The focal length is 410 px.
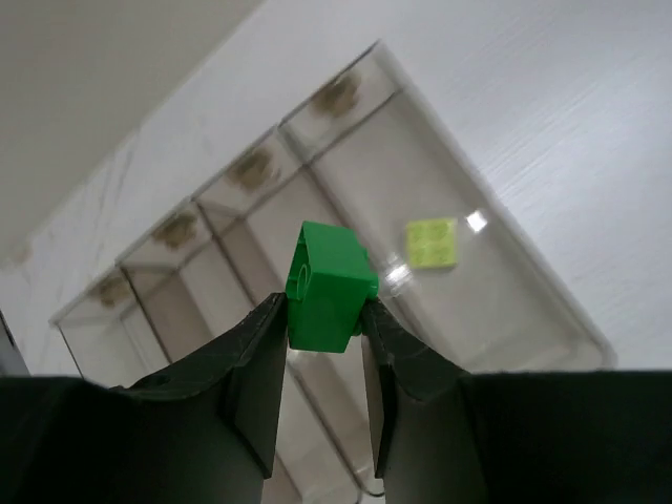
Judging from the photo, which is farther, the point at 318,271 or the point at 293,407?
the point at 293,407

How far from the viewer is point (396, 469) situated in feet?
0.252

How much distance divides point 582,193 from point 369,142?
0.495ft

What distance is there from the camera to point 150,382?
74mm

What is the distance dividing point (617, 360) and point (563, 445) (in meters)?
0.281

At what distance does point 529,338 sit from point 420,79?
0.656ft

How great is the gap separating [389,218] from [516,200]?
0.088 metres

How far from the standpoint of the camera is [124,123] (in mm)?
370

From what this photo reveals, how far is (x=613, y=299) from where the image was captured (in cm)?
25.8

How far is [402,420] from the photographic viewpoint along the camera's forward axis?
0.065m

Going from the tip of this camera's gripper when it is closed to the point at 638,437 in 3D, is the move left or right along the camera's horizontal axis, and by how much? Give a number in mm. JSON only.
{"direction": "right", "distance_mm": 28}

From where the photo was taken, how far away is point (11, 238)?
406 mm

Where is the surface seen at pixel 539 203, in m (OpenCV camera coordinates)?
(0.134, -0.037, 0.274)

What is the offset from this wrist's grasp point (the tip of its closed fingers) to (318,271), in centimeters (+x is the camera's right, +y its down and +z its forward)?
(0.0, -1.2, -3.3)

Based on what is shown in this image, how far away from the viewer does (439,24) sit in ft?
0.985

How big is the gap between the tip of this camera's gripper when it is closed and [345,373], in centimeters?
17.4

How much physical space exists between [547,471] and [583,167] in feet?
0.947

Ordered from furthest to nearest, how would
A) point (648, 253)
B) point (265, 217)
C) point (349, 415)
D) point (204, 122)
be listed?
point (204, 122), point (265, 217), point (349, 415), point (648, 253)

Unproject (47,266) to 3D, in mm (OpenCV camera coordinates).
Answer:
(-294, 8, 410)

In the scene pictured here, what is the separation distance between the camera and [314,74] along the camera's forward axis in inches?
12.98

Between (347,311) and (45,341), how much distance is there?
414mm

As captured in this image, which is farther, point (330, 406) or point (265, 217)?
point (265, 217)

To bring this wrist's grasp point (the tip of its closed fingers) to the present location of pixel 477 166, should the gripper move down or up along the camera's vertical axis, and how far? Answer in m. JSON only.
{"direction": "up", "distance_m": 0.080}

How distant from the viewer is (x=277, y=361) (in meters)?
0.134

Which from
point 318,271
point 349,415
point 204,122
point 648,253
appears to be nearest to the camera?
point 318,271

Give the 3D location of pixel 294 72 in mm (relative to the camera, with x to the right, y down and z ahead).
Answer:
(-36, -151, 335)
